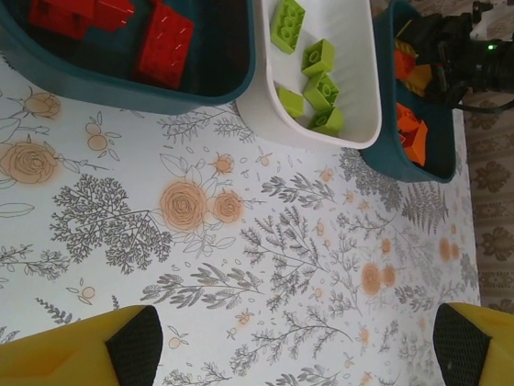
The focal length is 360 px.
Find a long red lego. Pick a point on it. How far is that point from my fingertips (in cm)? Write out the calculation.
Where the fingertips would meet: pixel (297, 320), depth ≈ 9.4 cm
Long red lego: pixel (168, 39), depth ≈ 27.6 cm
Ahead = object depth − fingertip depth = 27.6 − 9.4 = 18.2 cm
Right of the fingertips ≈ -9.7 cm
Down from the fingertips ≈ -15.1 cm
Total distance = √(ahead² + right² + down²) = √(18.2² + (-9.7)² + (-15.1)²) = 25.6 cm
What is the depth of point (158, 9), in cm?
27.5
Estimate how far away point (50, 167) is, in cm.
22.9
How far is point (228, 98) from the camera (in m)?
0.252
